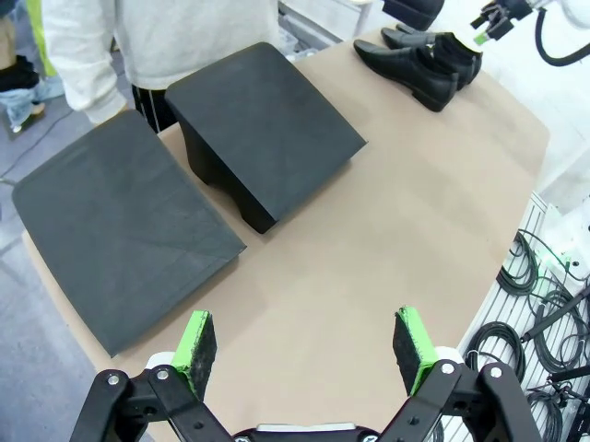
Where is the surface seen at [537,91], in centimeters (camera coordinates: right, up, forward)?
(119.0, 65.2, 122.2)

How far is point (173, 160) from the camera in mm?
400

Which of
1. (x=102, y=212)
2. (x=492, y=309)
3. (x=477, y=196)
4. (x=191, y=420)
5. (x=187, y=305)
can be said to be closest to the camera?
(x=191, y=420)

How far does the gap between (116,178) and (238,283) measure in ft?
0.70

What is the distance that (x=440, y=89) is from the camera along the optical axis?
2.063 feet

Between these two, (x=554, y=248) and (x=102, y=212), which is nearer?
(x=102, y=212)

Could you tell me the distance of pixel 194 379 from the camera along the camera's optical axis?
102 millimetres

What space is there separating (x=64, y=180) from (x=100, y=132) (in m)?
0.08

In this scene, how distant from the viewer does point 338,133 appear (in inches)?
19.97

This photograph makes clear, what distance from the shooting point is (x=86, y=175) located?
1.159ft

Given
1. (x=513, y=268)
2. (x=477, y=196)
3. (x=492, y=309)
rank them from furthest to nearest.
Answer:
(x=513, y=268), (x=492, y=309), (x=477, y=196)

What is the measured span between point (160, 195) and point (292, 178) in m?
0.18

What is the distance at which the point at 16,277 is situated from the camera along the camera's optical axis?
1157 mm

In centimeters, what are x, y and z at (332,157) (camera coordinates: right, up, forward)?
(5.7, 10.2, 49.1)

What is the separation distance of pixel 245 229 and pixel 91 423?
1.369 ft

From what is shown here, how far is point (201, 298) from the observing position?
427 millimetres

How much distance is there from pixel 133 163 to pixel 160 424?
1.087 feet

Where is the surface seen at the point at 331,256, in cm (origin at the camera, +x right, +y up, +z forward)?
(5.4, -4.6, 48.5)

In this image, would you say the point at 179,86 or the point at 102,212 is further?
the point at 179,86

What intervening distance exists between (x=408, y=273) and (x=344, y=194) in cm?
16.3

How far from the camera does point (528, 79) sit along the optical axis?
4.002 feet

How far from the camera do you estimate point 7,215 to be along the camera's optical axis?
127.8 centimetres

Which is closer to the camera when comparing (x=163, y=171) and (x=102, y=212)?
(x=102, y=212)
